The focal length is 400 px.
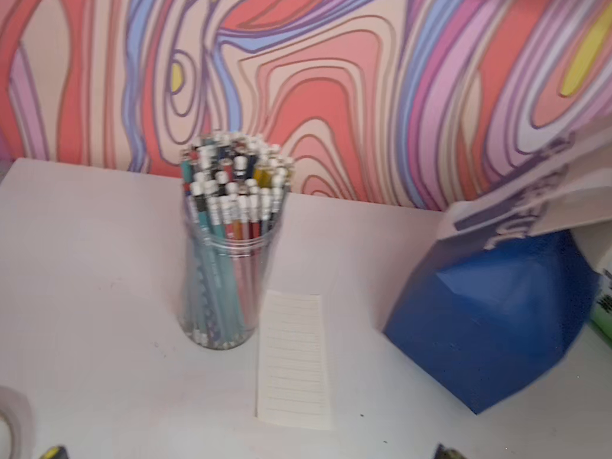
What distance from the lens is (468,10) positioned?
0.476 meters

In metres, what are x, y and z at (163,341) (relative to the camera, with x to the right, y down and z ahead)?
(-0.143, 0.105, 0.372)

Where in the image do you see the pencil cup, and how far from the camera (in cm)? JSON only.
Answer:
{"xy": [230, 253], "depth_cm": 29.0}

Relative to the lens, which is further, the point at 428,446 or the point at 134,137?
the point at 134,137

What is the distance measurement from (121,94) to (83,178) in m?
0.118

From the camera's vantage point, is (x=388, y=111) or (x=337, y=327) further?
(x=388, y=111)

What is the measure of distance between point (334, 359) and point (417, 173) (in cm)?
30.7

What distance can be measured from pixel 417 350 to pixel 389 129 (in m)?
0.276

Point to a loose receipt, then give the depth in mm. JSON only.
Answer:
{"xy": [292, 360], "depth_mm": 398}

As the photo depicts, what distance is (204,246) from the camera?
0.950 feet

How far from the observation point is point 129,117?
0.482m

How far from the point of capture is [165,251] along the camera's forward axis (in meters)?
0.448

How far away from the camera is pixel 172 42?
1.433 feet

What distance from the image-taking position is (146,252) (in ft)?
1.438

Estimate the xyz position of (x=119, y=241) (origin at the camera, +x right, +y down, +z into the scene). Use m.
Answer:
(-0.222, 0.014, 0.438)

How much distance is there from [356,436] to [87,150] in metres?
0.458

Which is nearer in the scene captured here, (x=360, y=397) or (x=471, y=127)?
(x=360, y=397)

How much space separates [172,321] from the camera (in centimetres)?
38.9

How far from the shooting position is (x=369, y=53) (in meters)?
0.486
